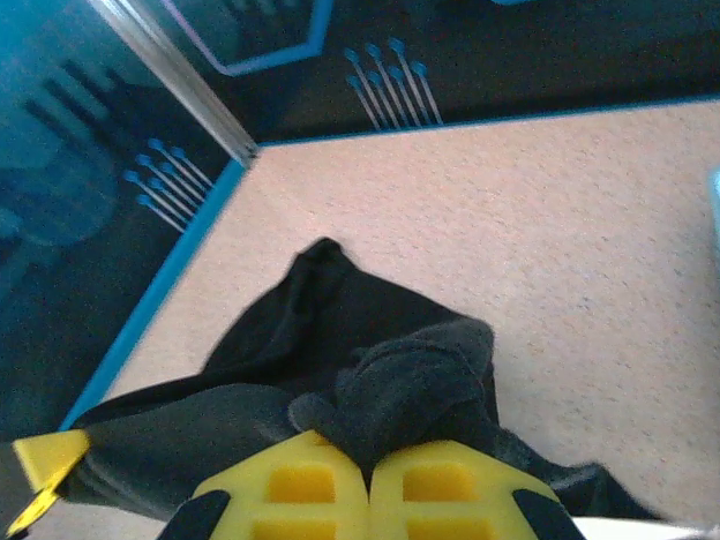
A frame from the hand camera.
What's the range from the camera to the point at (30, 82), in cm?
about 63.1 cm

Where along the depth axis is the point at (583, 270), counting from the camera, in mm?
about 433 mm

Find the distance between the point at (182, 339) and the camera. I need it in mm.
about 657 mm

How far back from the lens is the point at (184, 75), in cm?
about 78.9 cm

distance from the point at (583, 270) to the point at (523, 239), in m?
about 0.073 m

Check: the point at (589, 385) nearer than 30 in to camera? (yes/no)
yes

